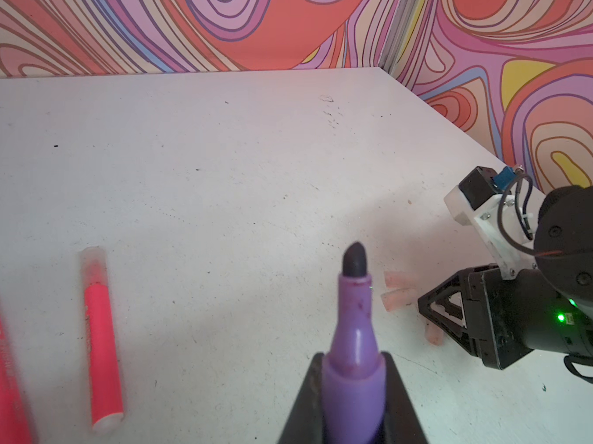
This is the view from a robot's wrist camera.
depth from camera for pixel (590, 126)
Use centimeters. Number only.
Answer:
45.7
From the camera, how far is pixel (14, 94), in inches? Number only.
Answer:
16.0
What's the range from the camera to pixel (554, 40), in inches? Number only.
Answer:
18.4
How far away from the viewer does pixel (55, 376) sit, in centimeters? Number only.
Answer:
23.2
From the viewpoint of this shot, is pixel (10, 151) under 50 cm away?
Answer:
yes
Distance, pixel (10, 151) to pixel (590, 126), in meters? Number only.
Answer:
0.848
